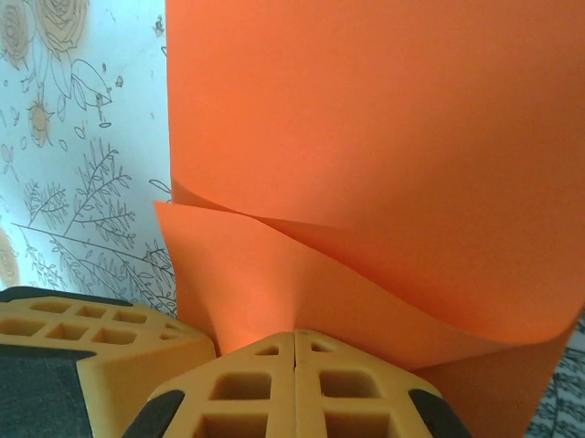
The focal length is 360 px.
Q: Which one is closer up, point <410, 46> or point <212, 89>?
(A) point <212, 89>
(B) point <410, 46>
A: B
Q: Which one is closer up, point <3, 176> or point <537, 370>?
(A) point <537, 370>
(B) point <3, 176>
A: A
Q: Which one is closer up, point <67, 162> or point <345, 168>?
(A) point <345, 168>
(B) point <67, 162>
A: A
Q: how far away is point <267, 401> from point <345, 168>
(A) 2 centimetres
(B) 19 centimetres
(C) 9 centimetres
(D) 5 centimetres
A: D
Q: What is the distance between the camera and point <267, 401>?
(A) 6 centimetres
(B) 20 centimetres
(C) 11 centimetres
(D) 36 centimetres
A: A
